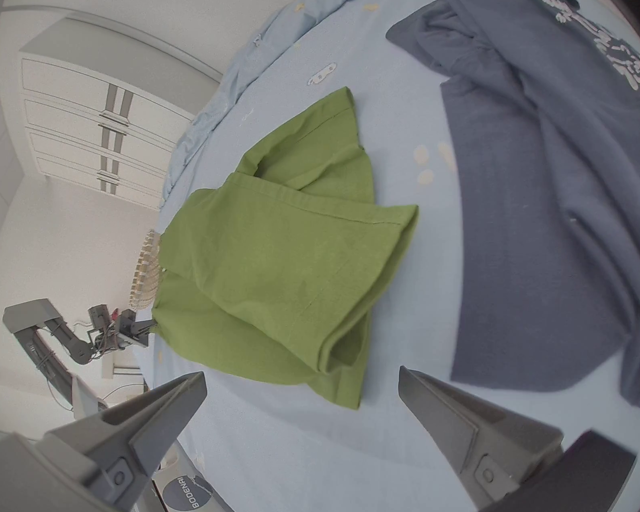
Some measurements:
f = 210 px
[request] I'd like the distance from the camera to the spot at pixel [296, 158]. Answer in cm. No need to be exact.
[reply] Around 20 cm
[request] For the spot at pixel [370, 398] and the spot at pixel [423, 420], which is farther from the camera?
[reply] The spot at pixel [370, 398]
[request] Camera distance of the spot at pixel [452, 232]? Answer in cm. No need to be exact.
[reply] Around 10 cm
